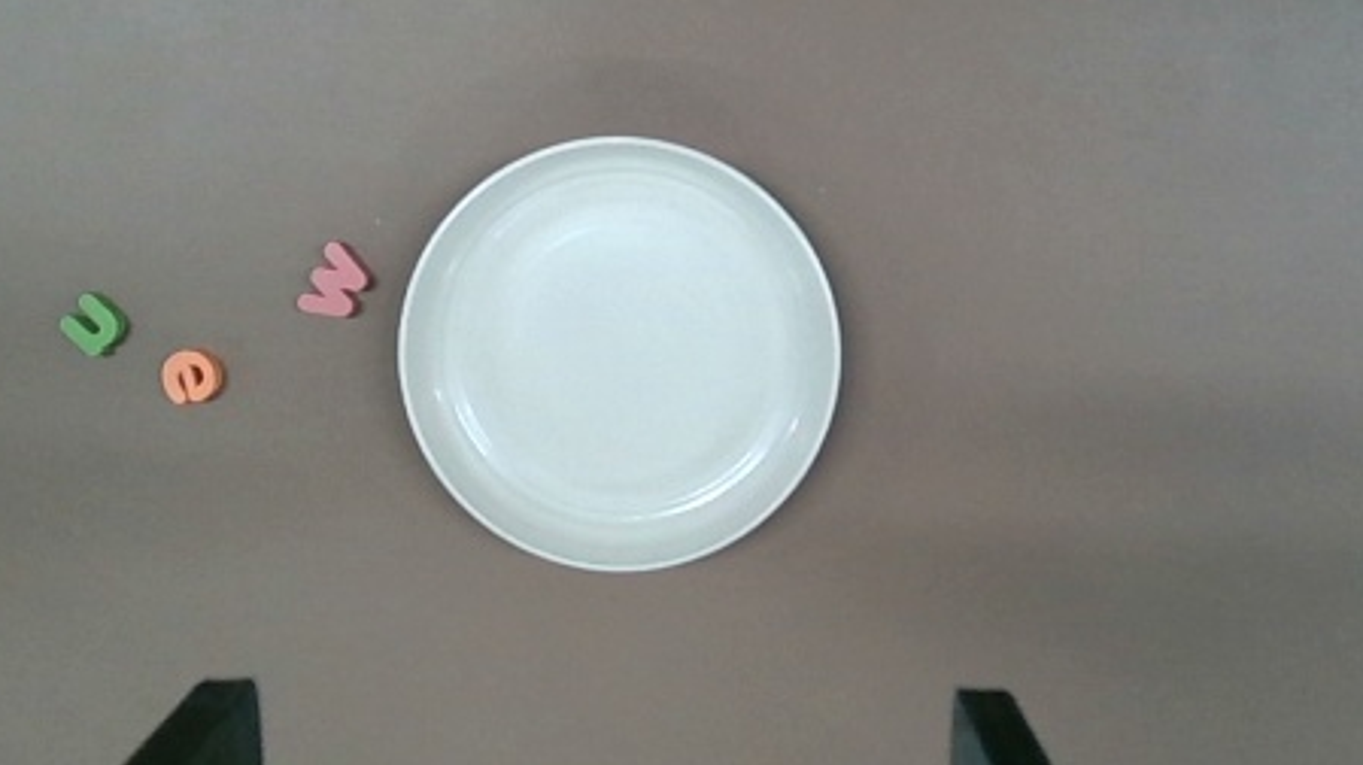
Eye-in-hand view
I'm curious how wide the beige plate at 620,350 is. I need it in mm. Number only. 203
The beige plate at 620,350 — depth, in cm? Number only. 54.8
